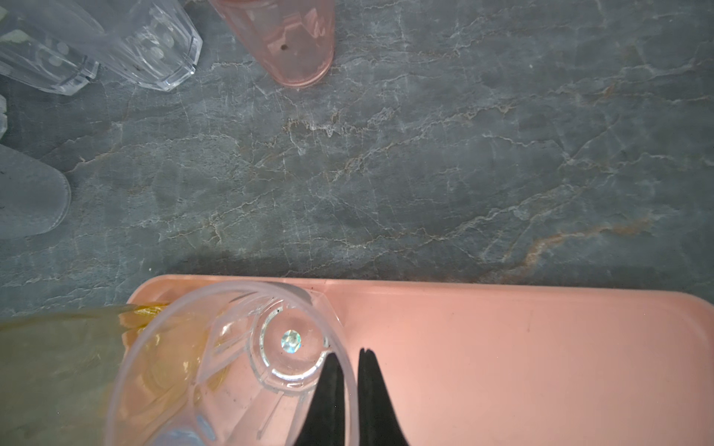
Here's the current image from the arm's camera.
> Based on this photo, what's the distance between the spot at (364, 112) and the spot at (601, 286)?
A: 0.192 m
B: 0.485 m
C: 0.305 m
D: 0.121 m
A
> What is the depth value of the spot at (450, 277)?
A: 0.170 m
B: 0.082 m
A
> Can you measure the spot at (450, 277) to the spot at (263, 257)?
A: 0.217 m
B: 0.133 m
C: 0.050 m
D: 0.081 m
B
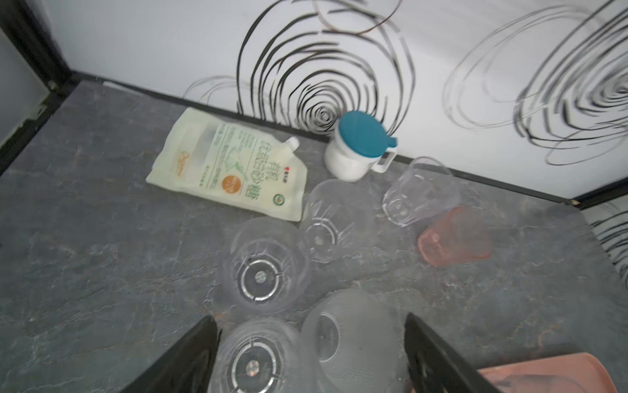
> Based on this photo, what's the distance between the spot at (183, 171) and the spot at (294, 249)?
A: 0.182 m
B: 0.289 m
A
> What is the depth value of the spot at (480, 76)?
A: 0.363 m
B: 0.202 m
A
> Can you measure the spot at (333, 137) to the spot at (531, 79)?
A: 0.614 m
B: 1.107 m
C: 0.340 m
D: 0.189 m
C
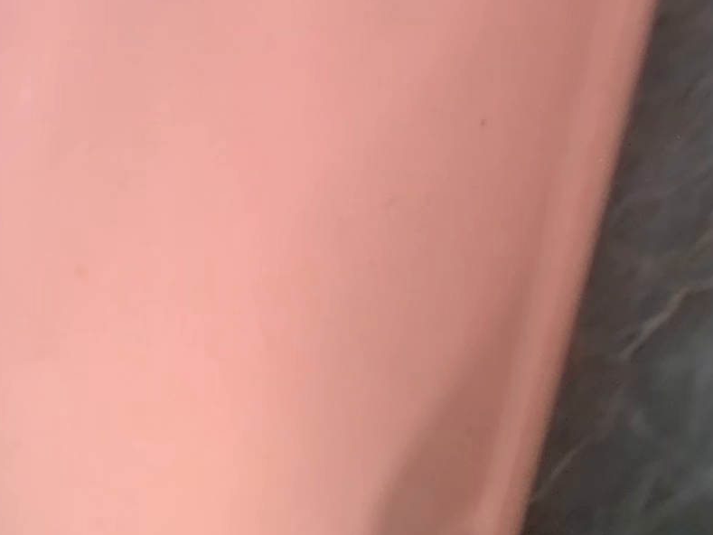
> Based on this photo, what's the distance between the spot at (500, 252) and the spot at (203, 41)?
A: 0.122 m
B: 0.064 m
B
> What is the depth value of the spot at (500, 252)?
A: 0.040 m
B: 0.085 m
C: 0.178 m
B
> Can you measure the spot at (257, 164) to the spot at (232, 429)?
A: 0.047 m
B: 0.030 m
A
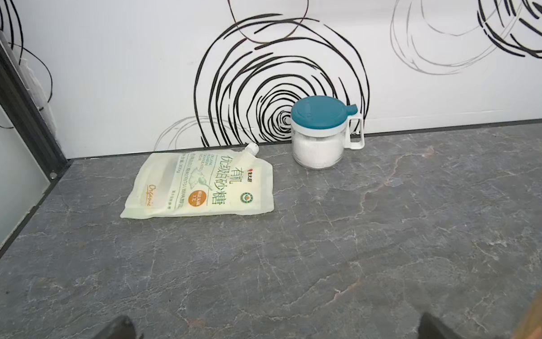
> Based on this photo, what's the distance between the spot at (329, 66) and the spot at (451, 296)?
A: 3.045 m
B: 0.732 m
C: 0.359 m
D: 1.493 m
C
> What is the depth value of the spot at (143, 298)?
A: 0.175 m
B: 0.646 m
C: 0.337 m
C
> Can you measure the spot at (266, 101) to the spot at (505, 314)?
A: 0.675 m
B: 0.421 m
B
